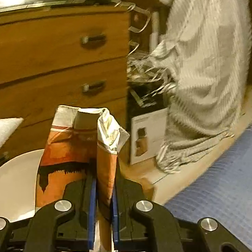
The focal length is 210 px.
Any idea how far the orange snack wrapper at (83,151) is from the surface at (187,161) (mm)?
1149 mm
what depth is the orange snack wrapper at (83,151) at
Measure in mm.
111 mm
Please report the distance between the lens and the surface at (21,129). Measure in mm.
677 mm
